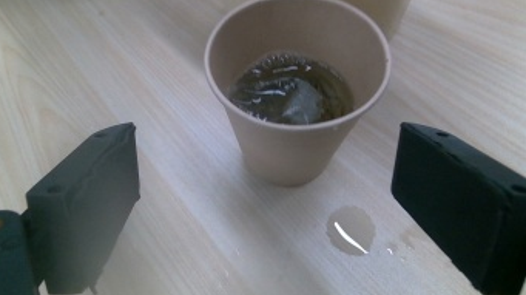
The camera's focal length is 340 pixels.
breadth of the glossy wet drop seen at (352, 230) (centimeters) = 2.5
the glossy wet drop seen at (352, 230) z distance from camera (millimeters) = 176
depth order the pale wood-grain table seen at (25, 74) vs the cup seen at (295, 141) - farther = pale wood-grain table
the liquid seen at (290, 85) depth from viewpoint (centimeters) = 17.0
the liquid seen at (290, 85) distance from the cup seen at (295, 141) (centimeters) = 5.0
